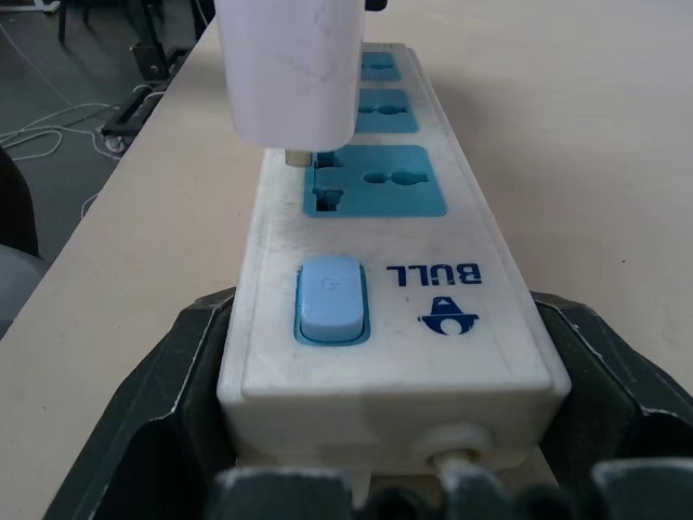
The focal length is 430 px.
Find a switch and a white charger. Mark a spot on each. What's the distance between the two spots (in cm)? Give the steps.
Switch: pixel (331, 298), depth: about 7.0 cm
White charger: pixel (291, 68), depth: about 6.5 cm
Gap across the image: about 3.6 cm
Depth gap = 7.0 - 6.5 = 0.5 cm
Total distance = sqrt(gap across the image^2 + depth gap^2) = sqrt(3.6^2 + 0.5^2) = 3.6 cm
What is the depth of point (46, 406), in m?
0.10
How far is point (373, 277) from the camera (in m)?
0.08
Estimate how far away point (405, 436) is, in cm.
6.9
